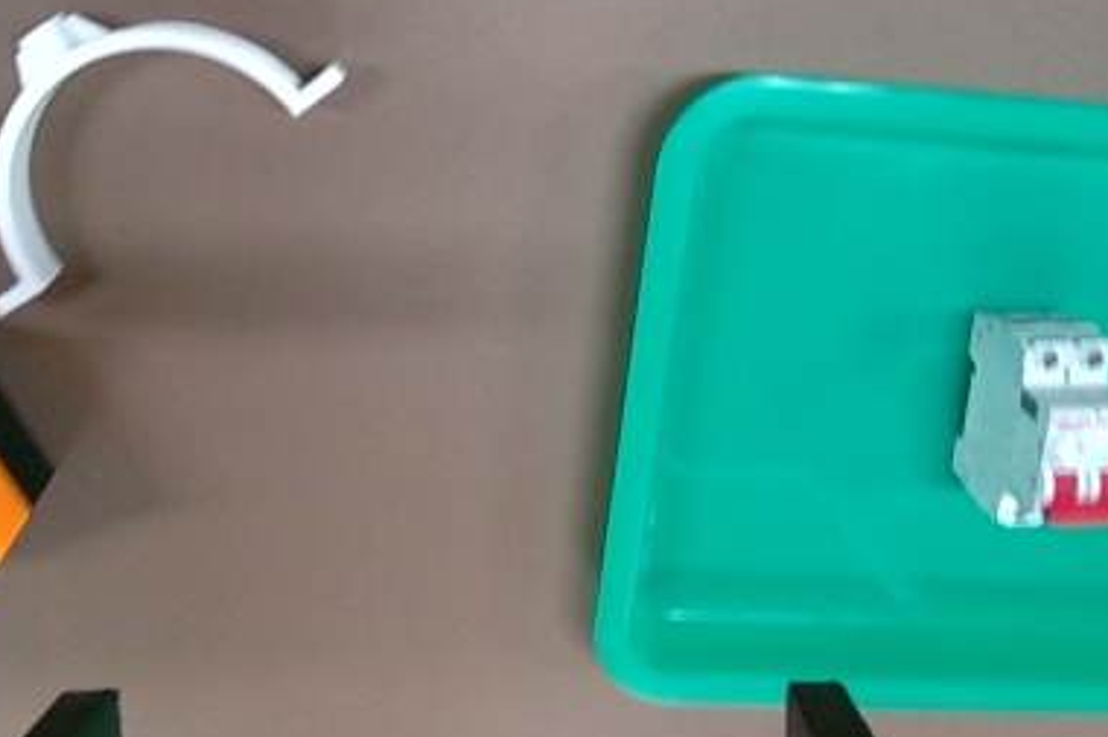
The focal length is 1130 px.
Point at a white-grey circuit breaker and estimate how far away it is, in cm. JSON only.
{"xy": [1048, 420], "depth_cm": 40.0}
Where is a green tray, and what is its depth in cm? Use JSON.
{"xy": [814, 464], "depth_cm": 47.2}
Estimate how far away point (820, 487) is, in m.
0.476
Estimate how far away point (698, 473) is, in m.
0.470
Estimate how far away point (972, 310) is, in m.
0.453
